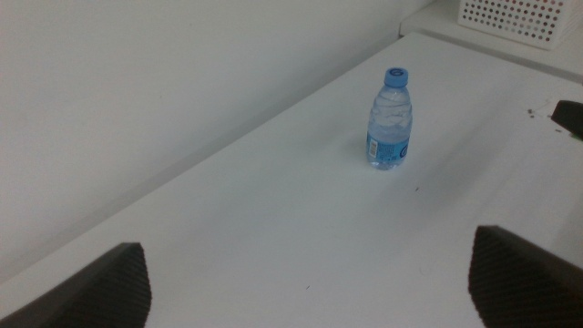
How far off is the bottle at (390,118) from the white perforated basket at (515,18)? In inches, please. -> Around 18.8 in.
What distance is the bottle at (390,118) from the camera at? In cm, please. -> Around 59.9 cm.
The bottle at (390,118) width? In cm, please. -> Around 6.2 cm.
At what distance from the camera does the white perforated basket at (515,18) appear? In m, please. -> Around 0.863 m.
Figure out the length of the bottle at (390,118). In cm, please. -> Around 15.7 cm.
